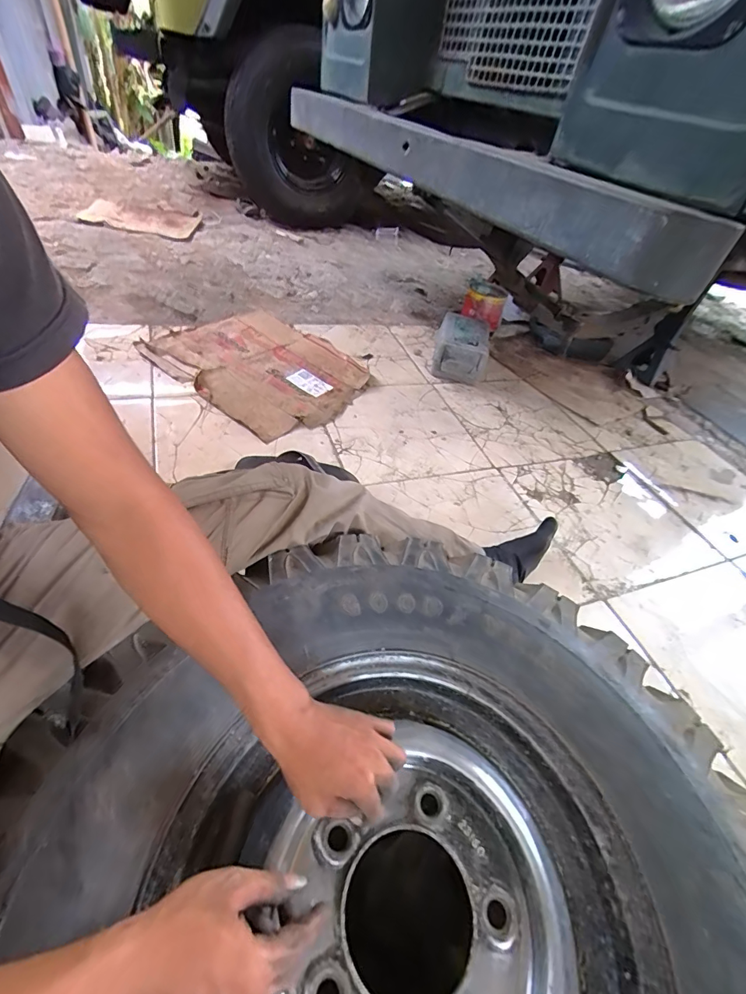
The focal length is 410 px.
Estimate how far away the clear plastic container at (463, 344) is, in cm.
130.2
